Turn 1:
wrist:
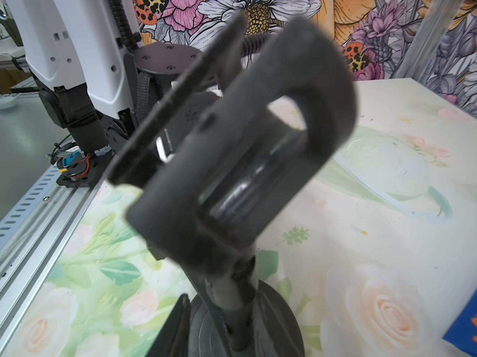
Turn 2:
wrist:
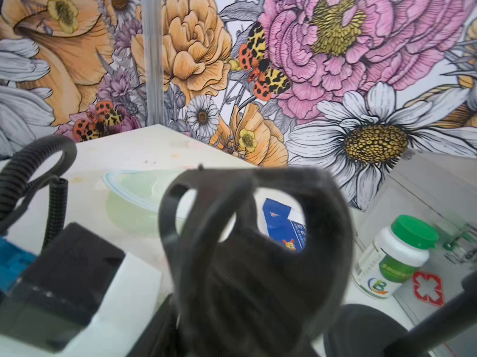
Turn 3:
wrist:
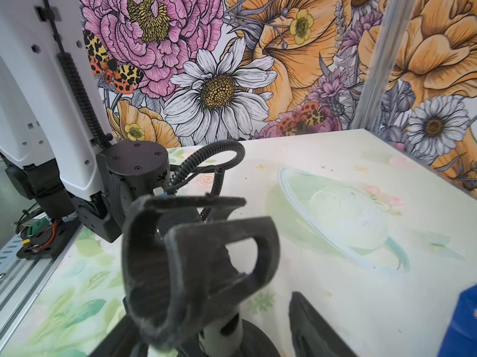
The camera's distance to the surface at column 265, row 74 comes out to 57.7 centimetres.
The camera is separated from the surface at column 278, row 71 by 57.7 centimetres.
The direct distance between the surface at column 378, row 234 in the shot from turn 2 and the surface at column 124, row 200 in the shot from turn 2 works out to 38.9 centimetres.
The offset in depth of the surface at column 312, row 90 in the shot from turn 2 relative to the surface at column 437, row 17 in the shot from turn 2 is 11.3 centimetres.
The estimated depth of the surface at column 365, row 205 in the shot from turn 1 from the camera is 29.9 centimetres.
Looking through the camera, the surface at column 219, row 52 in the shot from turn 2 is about 53.3 centimetres away.
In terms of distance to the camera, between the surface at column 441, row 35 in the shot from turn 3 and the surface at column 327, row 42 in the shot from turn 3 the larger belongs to the surface at column 327, row 42 in the shot from turn 3.
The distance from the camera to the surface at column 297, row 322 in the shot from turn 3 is 8.3 centimetres.
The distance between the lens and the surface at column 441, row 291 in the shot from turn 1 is 22.0 centimetres.
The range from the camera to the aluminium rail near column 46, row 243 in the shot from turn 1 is 25.2 centimetres.
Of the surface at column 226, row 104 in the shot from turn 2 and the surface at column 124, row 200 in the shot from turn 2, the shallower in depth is the surface at column 124, row 200 in the shot from turn 2.
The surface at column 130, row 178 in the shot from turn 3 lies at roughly 17.6 centimetres from the camera.
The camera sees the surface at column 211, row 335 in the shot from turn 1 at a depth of 17.4 centimetres.
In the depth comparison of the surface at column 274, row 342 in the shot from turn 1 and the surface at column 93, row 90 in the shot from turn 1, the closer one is the surface at column 274, row 342 in the shot from turn 1.
